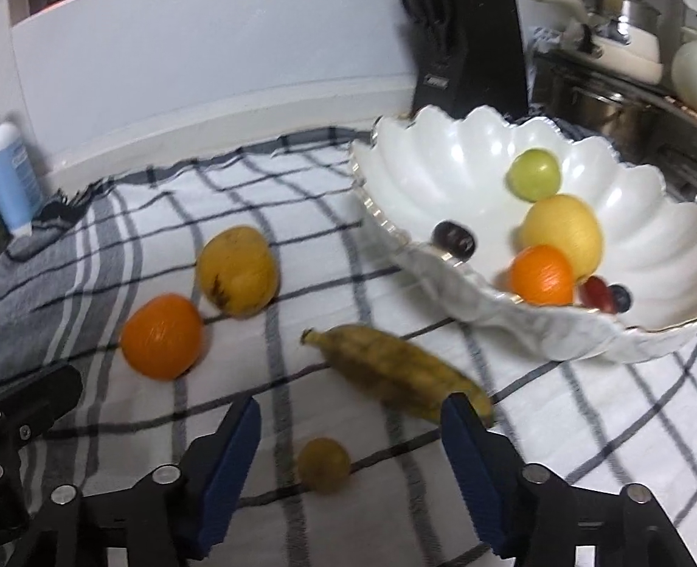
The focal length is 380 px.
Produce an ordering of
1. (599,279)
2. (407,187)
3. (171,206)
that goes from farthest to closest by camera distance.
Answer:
(171,206)
(407,187)
(599,279)

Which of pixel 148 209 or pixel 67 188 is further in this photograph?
pixel 67 188

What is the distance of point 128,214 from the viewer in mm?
323

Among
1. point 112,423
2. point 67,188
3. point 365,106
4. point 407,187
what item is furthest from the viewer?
point 365,106

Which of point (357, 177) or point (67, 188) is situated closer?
point (357, 177)

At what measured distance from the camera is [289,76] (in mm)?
429

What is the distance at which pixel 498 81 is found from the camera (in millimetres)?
413

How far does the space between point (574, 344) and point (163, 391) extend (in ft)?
0.667

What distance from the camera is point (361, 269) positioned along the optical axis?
0.813 ft

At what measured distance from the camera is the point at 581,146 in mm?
298

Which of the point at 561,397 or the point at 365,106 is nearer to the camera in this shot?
the point at 561,397

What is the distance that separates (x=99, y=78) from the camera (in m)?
0.319

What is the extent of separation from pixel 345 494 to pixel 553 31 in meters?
0.691

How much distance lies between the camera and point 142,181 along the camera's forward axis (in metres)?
0.365

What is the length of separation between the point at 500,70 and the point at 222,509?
52.1 cm

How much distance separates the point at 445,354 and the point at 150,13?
1.500 feet

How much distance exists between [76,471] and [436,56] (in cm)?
53.7

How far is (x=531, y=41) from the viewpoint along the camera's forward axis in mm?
451

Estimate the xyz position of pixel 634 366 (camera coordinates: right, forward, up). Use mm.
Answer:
(178, 180, -49)

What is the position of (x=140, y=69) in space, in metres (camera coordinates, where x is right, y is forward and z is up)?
(-0.243, 0.339, 0.255)

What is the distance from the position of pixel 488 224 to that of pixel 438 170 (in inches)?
2.71

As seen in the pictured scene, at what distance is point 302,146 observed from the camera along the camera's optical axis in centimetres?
40.4

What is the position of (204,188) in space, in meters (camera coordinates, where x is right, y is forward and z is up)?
(-0.144, 0.348, 0.096)
